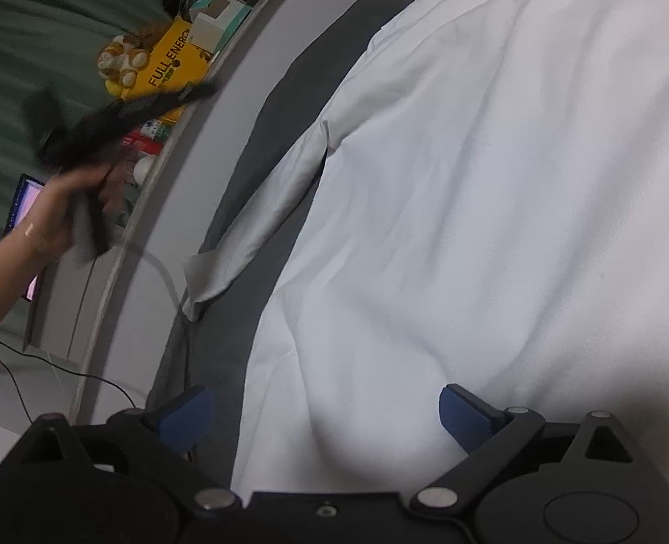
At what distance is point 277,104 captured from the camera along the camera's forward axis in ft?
2.098

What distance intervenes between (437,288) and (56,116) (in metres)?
0.352

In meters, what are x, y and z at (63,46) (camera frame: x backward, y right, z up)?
(-0.993, -1.022, 0.896)

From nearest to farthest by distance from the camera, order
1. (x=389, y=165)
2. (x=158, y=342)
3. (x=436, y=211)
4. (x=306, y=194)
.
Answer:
1. (x=436, y=211)
2. (x=389, y=165)
3. (x=306, y=194)
4. (x=158, y=342)

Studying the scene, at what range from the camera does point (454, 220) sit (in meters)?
0.169

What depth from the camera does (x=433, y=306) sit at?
0.160 metres

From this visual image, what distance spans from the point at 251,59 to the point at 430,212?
743mm

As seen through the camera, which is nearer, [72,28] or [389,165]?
[389,165]

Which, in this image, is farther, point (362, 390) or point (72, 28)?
point (72, 28)

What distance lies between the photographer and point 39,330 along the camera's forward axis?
604 millimetres

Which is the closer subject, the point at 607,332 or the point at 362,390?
the point at 607,332

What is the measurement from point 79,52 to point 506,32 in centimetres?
154.1

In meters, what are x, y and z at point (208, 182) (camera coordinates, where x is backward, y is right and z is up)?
(-0.704, -0.245, 0.179)

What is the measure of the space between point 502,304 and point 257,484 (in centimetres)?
18.5

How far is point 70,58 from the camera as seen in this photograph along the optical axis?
101.8cm

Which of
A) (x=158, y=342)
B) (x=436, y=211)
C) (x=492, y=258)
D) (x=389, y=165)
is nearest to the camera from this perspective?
(x=492, y=258)

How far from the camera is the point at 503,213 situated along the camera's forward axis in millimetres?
146

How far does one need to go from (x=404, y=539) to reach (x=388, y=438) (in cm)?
11.0

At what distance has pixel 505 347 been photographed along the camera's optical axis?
0.404ft

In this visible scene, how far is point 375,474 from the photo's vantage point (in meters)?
0.148

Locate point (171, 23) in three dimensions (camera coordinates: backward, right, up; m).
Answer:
(-1.011, -0.545, 0.860)

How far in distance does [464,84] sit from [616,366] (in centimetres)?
18.1

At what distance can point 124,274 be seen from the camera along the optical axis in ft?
2.067
